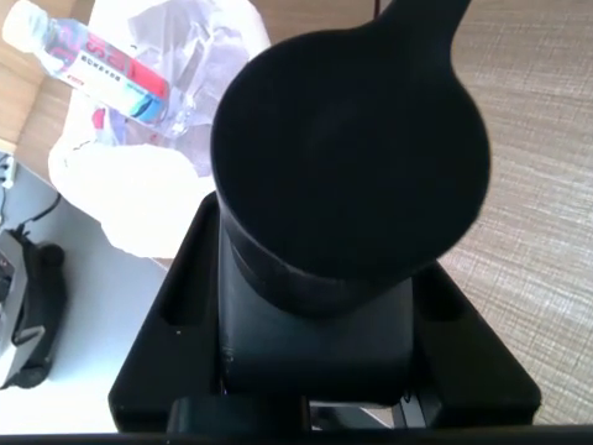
The surface at (x=545, y=260) is how far from the camera?
Answer:
26 centimeters
How far away does the surface at (x=153, y=325) sit from the point where this was shot?
Answer:
8 centimeters
Quick one: depth of the surface at (x=554, y=182)?
Answer:
27 centimeters
Compute the depth of the surface at (x=507, y=163) in camera coordinates.
Answer:
28 centimeters
Quick one: the surface at (x=545, y=140) or the surface at (x=325, y=340), which is farther out from the camera?
Answer:
the surface at (x=545, y=140)
Tell me how far into the scene the surface at (x=567, y=198) sits, measured from the camera.
Answer:
26 centimeters
